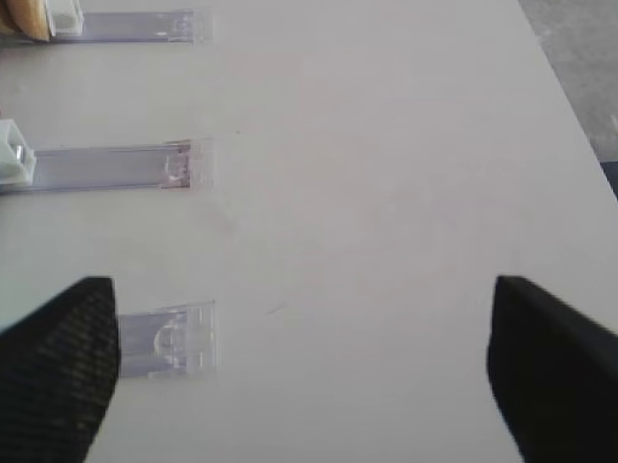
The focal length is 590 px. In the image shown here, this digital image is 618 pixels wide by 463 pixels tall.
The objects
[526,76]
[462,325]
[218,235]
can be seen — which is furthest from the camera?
[526,76]

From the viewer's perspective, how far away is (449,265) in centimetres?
37.1

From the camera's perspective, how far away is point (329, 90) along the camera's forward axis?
1.480ft

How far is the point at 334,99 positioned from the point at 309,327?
187 mm

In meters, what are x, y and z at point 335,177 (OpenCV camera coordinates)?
(0.018, -0.038, 0.405)

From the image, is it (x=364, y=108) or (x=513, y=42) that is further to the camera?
(x=513, y=42)

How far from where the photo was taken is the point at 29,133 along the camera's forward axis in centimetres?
41.0

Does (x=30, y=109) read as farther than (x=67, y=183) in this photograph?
Yes

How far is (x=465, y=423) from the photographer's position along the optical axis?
1.049 ft

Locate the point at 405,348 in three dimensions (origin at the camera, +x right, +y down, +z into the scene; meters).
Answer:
(0.055, 0.066, 0.340)

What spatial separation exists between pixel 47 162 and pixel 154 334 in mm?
149

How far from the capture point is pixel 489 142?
42.9 centimetres

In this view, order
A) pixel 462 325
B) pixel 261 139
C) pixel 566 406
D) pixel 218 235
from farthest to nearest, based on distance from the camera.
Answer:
pixel 261 139 → pixel 218 235 → pixel 462 325 → pixel 566 406

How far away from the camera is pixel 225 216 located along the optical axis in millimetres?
382

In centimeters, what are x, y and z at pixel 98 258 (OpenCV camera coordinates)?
(-12.8, 1.6, 36.1)

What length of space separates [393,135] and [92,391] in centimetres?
34.8

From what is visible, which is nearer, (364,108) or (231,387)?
(231,387)

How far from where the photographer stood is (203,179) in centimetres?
39.7

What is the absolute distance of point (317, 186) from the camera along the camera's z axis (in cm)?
39.9

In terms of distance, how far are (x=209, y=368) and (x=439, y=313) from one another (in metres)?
0.14

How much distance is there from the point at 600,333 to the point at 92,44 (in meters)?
0.46

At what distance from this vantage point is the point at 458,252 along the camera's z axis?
0.38 m

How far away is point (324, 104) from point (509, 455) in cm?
26.3
